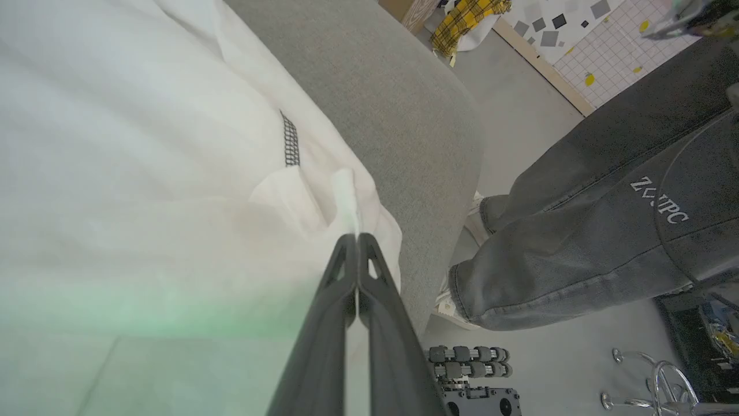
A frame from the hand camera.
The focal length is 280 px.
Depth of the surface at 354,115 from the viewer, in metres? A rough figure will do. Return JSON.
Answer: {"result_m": 0.21}
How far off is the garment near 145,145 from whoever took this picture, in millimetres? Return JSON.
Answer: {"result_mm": 138}
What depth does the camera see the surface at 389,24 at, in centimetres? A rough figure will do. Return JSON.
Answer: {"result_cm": 31}
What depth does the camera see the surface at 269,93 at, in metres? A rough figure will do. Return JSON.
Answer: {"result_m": 0.17}
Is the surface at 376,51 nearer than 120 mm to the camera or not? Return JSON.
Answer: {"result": false}
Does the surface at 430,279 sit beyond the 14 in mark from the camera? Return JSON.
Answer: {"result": false}
